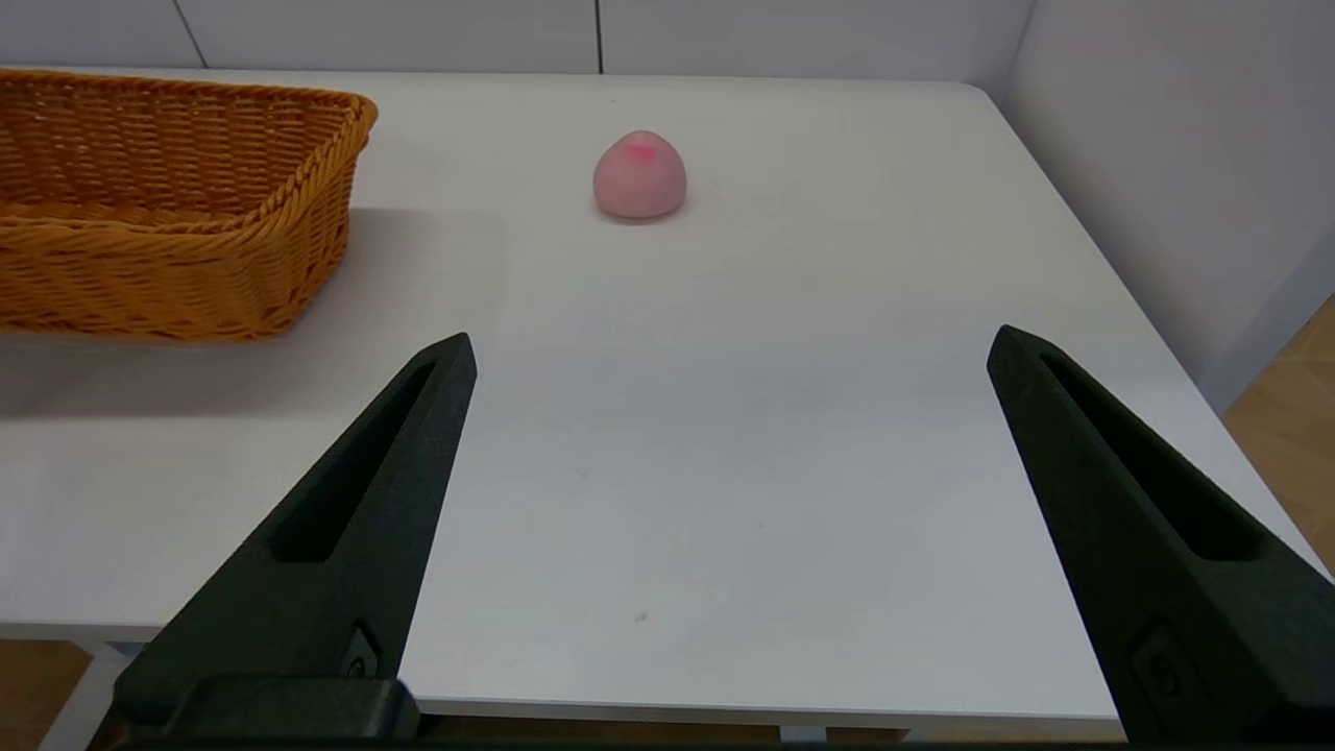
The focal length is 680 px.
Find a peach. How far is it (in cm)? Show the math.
Pixel: (640, 174)
Opposite edges: (593, 176), (685, 176)
Span in pixels = 685 - 593 = 92 px
Real span ~ 6.3 cm
Depth = focal length * real span / span in pixels = 680 * 6.3 / 92 = 46.6 cm
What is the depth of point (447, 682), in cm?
24.5
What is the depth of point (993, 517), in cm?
29.7
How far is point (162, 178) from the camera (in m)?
0.461
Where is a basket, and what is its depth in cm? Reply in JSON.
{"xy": [166, 198], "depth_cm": 46.9}
